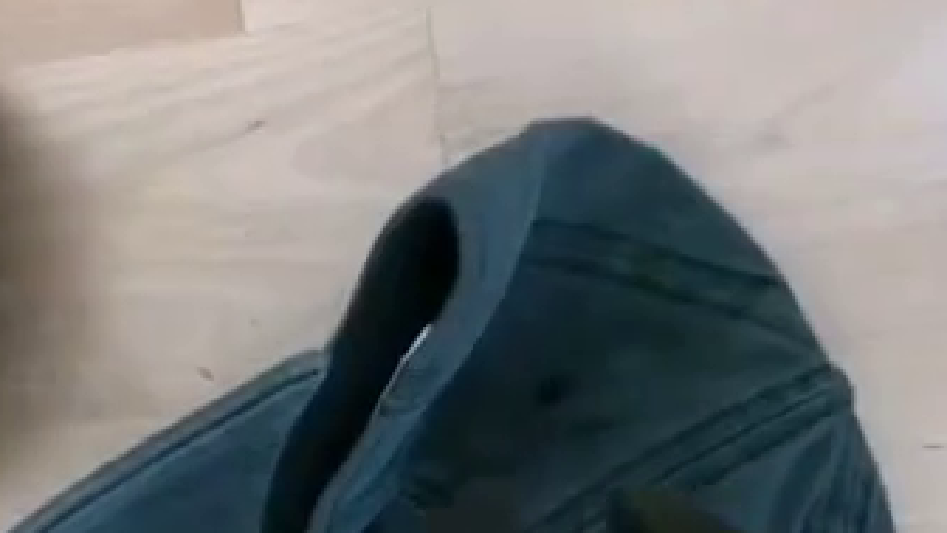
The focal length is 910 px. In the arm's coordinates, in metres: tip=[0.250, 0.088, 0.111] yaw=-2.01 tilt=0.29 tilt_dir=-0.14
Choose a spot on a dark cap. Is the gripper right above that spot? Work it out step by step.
Dark cap: at (553, 396)
Where the gripper would land: (561, 384)
Gap right in the image ≈ -0.002 m
Gap up in the image ≈ -0.003 m
Image right, in the arm's axes = (cos(yaw), sin(yaw)) = (cos(-2.01), sin(-2.01)) = (-0.425, -0.905)
Image up, in the arm's axes = (-sin(yaw), cos(yaw)) = (0.905, -0.425)
Move = gap right · image right + gap up · image up = -0.002 · (-0.425, -0.905) + (-0.003) · (0.905, -0.425) = (-0.002, 0.003) m
Goal = tip + move = (0.250, 0.088) + (-0.002, 0.003) = (0.248, 0.091) m
Distance to move = √((-0.002)² + 0.003²) = 0.004 m
Lined up (within 0.02 m)? 0.004 < 0.02, so yes
